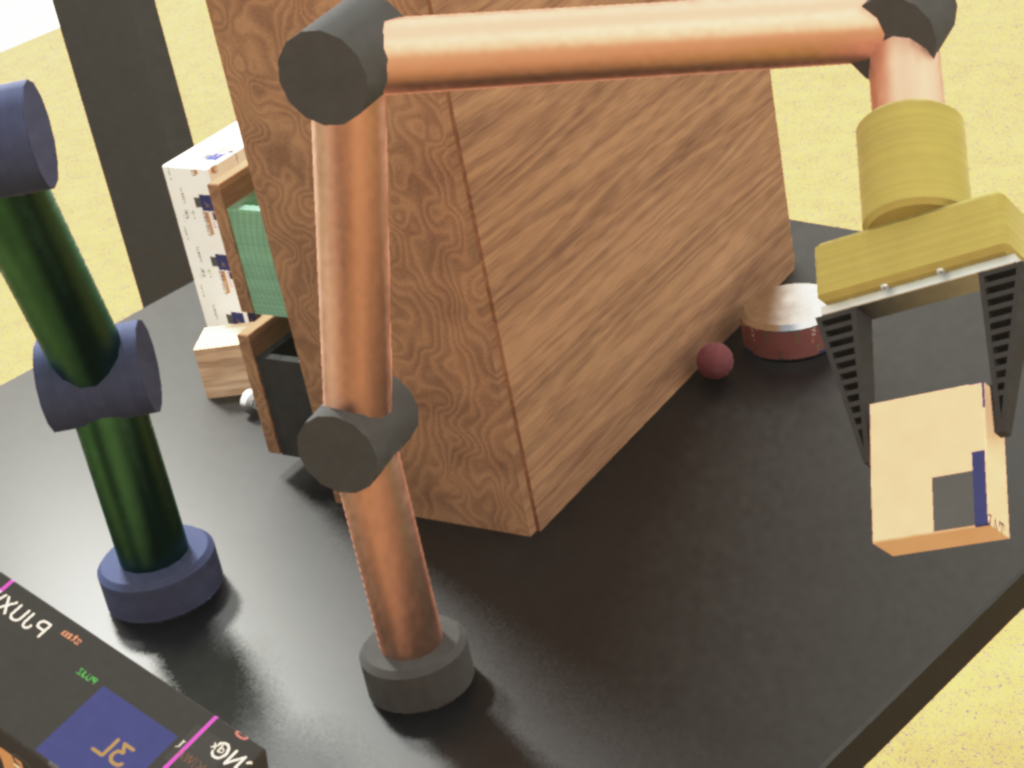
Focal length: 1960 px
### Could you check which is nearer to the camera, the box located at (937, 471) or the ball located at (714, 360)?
That's the box.

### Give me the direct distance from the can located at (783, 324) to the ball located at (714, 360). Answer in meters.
Approximately 0.06 meters.

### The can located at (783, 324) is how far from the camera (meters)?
1.60 meters or so.

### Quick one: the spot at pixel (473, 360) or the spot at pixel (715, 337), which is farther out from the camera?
The spot at pixel (715, 337) is deeper.

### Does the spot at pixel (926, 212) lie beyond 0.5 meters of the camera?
Yep.

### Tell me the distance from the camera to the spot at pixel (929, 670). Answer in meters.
1.23 meters from the camera.

